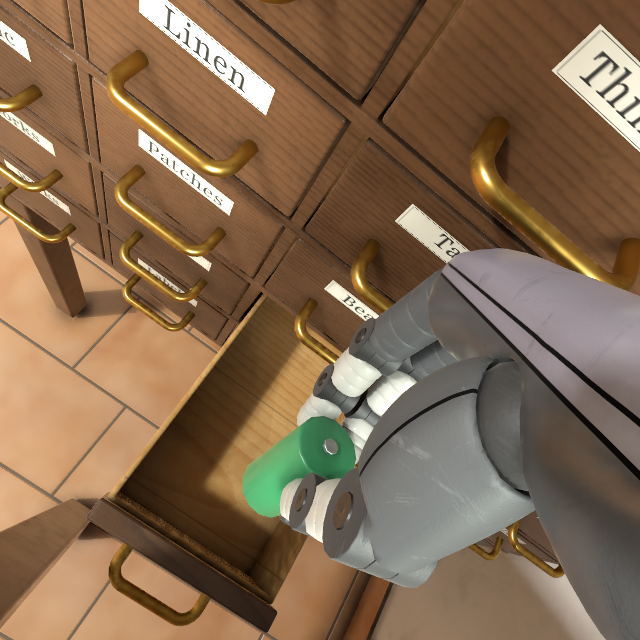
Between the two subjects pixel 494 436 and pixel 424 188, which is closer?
pixel 494 436

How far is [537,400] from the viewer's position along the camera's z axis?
0.06 meters

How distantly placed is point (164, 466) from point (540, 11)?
366 mm

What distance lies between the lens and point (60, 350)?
833 mm

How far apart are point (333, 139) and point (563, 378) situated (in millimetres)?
166

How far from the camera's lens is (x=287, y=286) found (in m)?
0.32

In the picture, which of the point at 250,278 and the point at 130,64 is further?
the point at 250,278

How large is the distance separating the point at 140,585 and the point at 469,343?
0.88m

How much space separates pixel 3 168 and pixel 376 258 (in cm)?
31.6

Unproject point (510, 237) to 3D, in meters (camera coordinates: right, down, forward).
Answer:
(0.081, -0.035, 0.191)

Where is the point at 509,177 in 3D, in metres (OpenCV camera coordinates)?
(0.072, -0.054, 0.170)

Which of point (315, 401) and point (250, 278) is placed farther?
point (250, 278)

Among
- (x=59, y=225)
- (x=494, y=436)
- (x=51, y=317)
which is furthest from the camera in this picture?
(x=51, y=317)

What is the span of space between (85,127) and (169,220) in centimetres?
7.9

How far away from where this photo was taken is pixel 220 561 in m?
0.32

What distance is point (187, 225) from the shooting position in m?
0.33

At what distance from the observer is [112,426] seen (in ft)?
2.71

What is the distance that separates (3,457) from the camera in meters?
0.75

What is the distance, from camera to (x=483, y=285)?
0.318 ft

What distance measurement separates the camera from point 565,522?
0.185ft

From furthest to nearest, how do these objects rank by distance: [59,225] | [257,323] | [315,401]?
1. [59,225]
2. [257,323]
3. [315,401]

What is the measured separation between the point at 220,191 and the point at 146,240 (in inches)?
5.78

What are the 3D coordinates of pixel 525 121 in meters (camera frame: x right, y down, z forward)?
(0.069, -0.067, 0.151)
